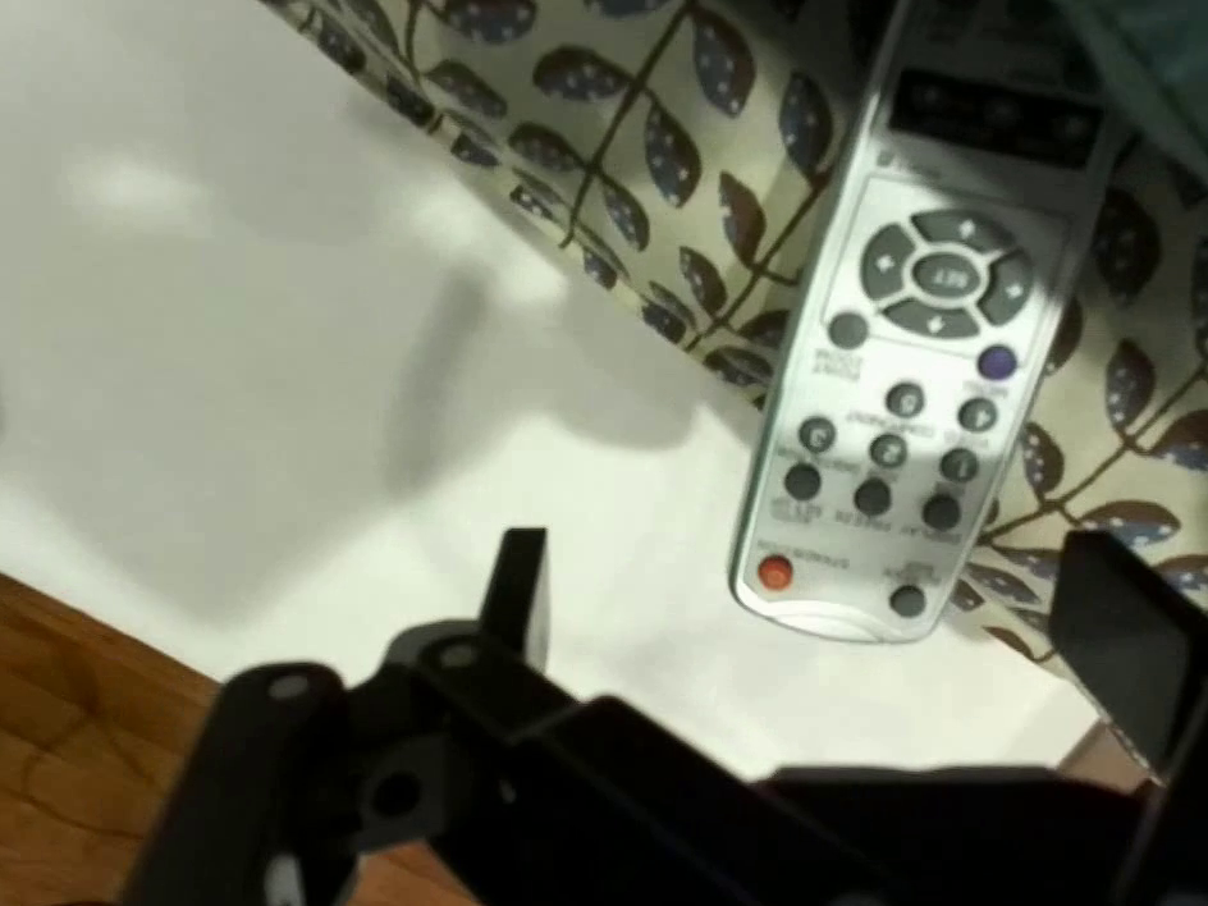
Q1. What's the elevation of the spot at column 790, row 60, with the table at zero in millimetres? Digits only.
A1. 127

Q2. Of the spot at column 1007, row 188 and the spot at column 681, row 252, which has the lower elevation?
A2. spot at column 681, row 252

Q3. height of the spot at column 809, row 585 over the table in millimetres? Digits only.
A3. 140

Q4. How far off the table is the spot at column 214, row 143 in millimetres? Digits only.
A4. 0

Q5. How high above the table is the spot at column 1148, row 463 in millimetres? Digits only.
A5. 134

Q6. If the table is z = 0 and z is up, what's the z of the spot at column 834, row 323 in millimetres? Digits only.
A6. 142

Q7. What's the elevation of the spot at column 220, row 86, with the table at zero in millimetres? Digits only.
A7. 0

